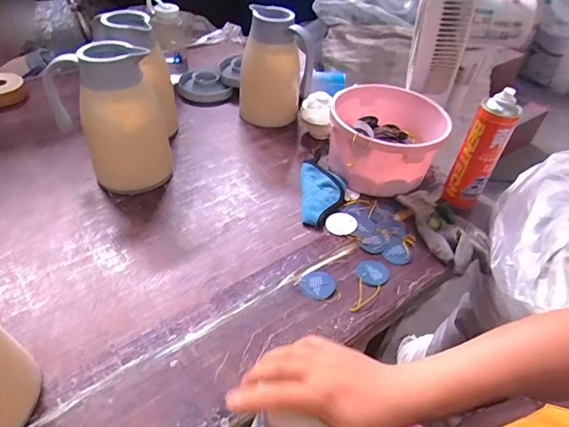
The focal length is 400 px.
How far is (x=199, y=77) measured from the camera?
3.281 feet

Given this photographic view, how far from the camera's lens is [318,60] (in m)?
1.786

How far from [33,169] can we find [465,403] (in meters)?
0.806

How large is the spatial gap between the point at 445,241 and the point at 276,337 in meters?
0.325

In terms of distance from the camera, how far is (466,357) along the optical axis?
1.233 feet

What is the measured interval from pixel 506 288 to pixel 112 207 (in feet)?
2.135

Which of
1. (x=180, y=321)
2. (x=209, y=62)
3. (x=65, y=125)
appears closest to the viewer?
(x=180, y=321)

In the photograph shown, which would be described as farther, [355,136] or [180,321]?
[355,136]

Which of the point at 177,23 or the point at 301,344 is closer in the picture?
the point at 301,344

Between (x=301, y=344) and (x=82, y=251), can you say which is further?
(x=82, y=251)

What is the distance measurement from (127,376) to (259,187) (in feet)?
1.308

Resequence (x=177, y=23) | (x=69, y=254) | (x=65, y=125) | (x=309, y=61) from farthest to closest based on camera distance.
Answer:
1. (x=177, y=23)
2. (x=309, y=61)
3. (x=65, y=125)
4. (x=69, y=254)

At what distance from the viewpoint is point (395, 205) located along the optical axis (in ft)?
2.447

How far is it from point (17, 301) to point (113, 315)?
135 mm

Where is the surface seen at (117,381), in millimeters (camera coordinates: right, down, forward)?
(-204, 205, 490)

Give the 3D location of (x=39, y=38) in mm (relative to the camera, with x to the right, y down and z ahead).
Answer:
(-1194, -854, 1957)

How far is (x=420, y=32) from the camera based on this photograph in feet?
2.783

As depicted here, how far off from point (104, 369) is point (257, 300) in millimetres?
219

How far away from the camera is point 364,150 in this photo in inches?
27.52

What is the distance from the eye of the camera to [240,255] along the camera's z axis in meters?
0.655

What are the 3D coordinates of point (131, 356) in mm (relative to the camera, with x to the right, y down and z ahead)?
(-196, 184, 516)

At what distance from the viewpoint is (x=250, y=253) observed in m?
0.660

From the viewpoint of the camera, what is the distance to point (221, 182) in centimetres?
77.8
